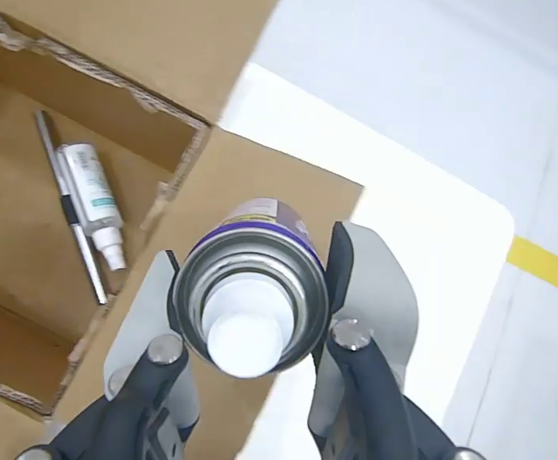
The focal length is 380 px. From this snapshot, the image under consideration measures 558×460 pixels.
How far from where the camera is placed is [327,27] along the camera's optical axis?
121.7 cm

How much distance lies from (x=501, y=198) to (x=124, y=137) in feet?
3.860

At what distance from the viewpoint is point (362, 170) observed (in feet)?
1.546

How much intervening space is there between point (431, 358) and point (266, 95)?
1.217ft

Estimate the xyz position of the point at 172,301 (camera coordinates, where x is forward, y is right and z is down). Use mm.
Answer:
(101, -29, 21)

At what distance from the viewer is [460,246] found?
1.566 ft

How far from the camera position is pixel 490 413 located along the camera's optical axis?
104.4 centimetres

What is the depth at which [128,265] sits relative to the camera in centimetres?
39.9

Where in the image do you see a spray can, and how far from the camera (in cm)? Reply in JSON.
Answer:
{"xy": [248, 273], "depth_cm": 9.5}

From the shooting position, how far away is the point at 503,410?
1053 millimetres

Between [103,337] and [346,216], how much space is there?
18.4cm

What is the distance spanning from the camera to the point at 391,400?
0.075m

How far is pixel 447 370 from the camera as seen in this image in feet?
1.465

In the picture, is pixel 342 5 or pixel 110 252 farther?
pixel 342 5

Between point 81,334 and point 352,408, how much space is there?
38.6 cm

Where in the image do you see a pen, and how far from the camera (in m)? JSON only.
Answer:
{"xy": [80, 231], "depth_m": 0.389}

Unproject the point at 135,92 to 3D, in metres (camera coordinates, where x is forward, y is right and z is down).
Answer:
(0.284, -0.110, -0.100)

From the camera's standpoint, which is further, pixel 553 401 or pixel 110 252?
pixel 553 401

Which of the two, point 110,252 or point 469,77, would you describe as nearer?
point 110,252
